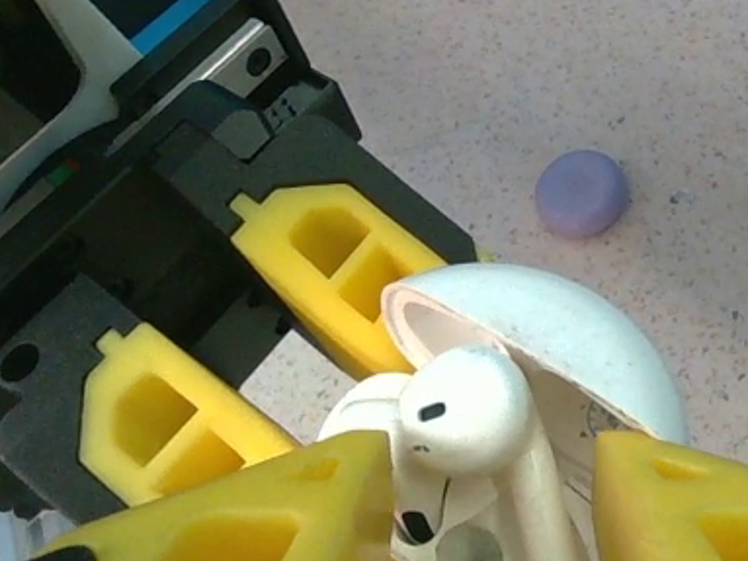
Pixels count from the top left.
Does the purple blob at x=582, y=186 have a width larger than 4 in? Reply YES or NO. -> NO
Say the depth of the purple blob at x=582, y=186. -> 0.403 m
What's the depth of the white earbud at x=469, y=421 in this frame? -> 0.089 m
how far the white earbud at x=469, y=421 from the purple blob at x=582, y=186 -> 0.319 m
